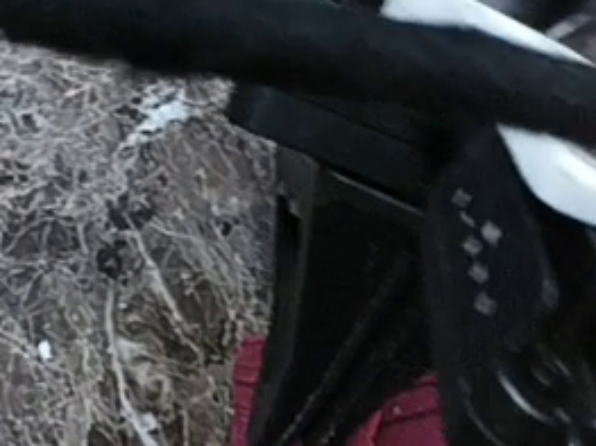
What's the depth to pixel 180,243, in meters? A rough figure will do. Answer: ~0.23 m.
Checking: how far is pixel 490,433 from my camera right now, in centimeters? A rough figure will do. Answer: ~7 cm.
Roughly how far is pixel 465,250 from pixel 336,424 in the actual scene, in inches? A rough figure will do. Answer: ~4 in.
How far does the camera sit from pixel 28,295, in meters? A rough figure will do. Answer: ~0.20 m.
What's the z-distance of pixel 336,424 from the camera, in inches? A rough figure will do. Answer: ~7 in.
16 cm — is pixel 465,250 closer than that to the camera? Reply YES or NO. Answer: YES.
